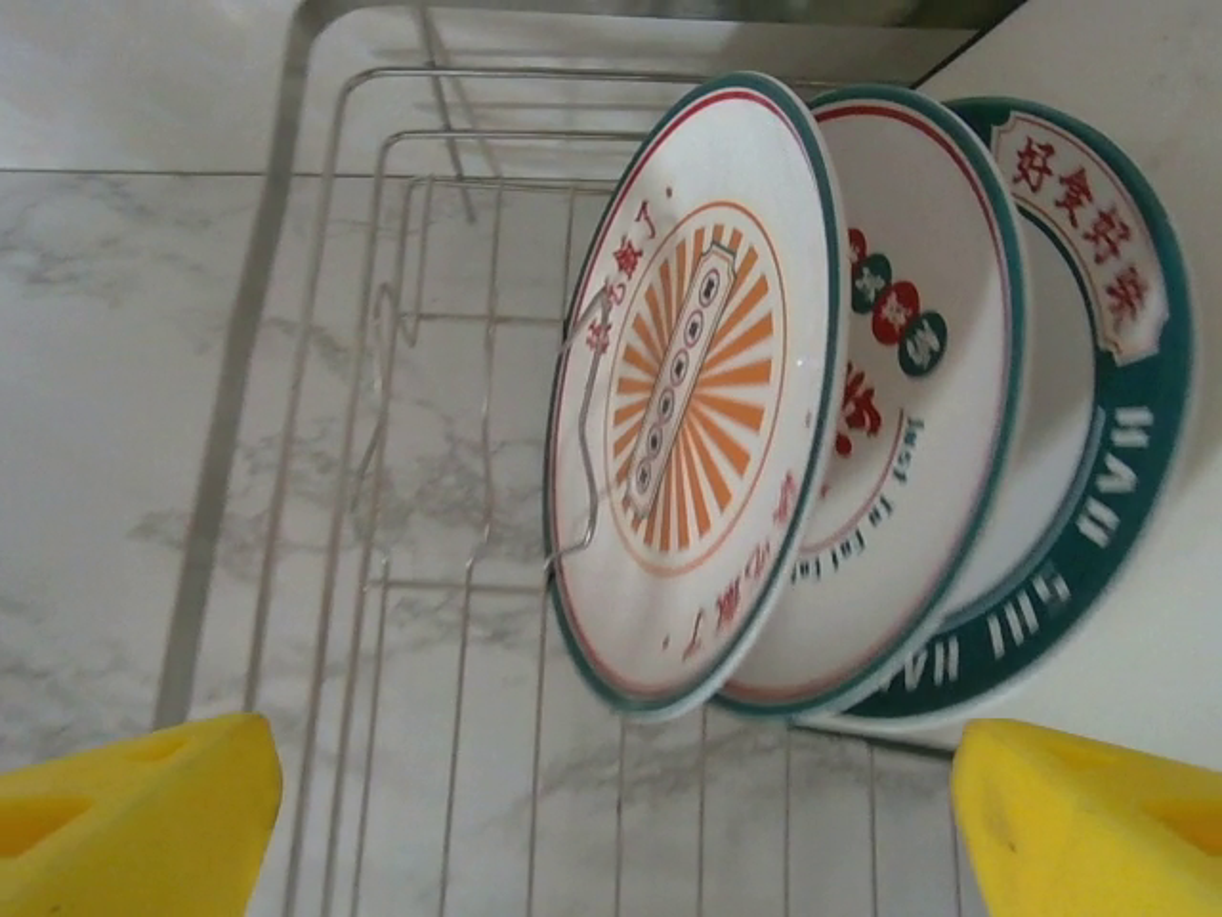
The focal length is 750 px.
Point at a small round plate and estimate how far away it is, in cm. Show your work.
Location: (1110, 390)
Edge pixels: (997, 688), (1091, 128)
Size in the image = √((1091 - 997)² + (688 - 128)²) = 568 px
Real size ≈ 13.1 cm
Distance = focal length · real size / size in the image = 750 · 13.1 / 568 = 17.3 cm
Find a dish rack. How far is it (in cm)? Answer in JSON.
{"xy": [707, 812], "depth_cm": 28.9}
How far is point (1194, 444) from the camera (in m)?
0.167
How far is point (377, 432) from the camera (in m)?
0.319
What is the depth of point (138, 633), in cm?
30.5
